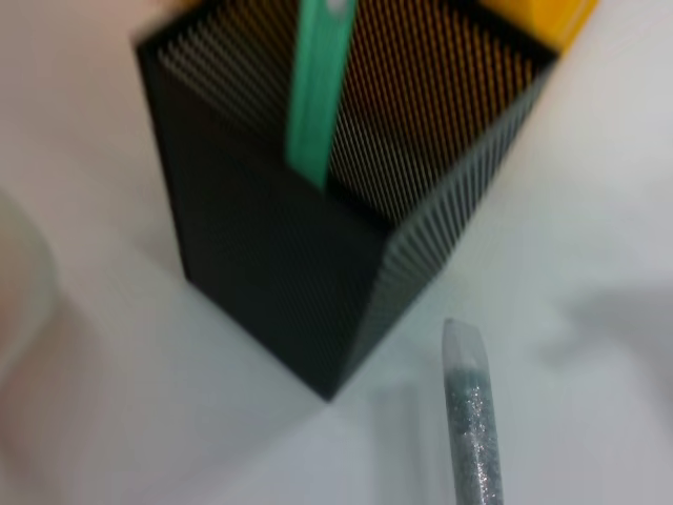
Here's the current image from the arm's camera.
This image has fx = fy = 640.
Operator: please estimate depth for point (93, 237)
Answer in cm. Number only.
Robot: 24.4
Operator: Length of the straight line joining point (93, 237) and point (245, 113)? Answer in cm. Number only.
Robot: 8.9
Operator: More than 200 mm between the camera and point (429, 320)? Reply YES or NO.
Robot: YES
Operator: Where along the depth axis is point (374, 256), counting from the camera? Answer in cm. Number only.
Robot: 13.5
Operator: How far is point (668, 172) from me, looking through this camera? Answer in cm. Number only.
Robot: 28.8
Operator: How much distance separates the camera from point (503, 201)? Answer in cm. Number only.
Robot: 27.2
